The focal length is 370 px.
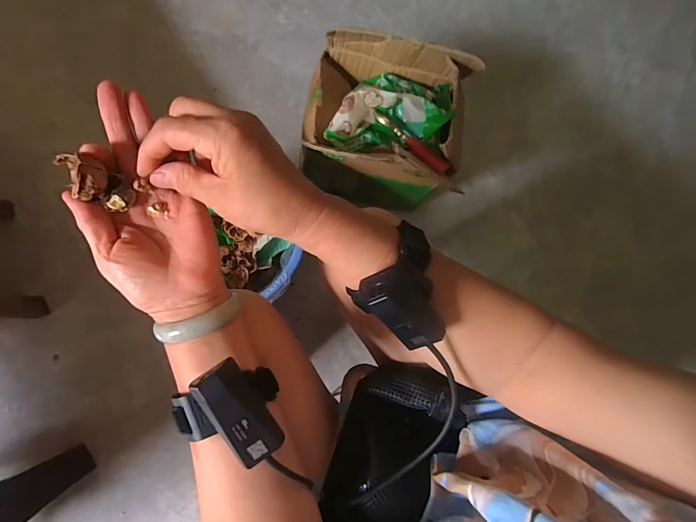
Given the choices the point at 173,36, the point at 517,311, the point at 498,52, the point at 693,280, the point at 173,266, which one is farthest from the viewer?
the point at 693,280

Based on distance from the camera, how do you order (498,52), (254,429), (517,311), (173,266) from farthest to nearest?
(498,52) > (517,311) > (173,266) > (254,429)

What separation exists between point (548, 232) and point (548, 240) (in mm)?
19

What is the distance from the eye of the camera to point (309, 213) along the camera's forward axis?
0.875 feet

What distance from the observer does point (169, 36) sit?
0.868 meters

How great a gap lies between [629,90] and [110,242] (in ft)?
4.597

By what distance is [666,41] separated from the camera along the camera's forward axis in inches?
45.17

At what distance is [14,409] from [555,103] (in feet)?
4.763

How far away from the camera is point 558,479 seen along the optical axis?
0.268 m

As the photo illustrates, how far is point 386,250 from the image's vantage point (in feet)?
0.917

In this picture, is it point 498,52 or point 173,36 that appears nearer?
point 173,36

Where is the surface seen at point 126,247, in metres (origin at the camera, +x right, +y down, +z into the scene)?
(-0.164, -0.009, 0.268)

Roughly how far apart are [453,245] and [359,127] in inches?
16.67

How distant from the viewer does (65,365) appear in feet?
2.456

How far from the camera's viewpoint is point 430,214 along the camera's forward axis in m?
0.927

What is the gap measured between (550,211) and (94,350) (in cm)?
115.7

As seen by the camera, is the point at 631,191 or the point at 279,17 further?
the point at 631,191

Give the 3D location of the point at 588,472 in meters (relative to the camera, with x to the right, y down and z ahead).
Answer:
(0.157, 0.140, 0.247)

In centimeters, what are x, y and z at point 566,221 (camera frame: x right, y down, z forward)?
(57.9, -10.2, 104.1)

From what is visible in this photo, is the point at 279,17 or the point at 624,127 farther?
the point at 624,127

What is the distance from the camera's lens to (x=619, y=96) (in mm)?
1142

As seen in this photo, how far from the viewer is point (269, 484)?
0.263 meters

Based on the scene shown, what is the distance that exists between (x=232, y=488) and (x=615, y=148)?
49.39 inches
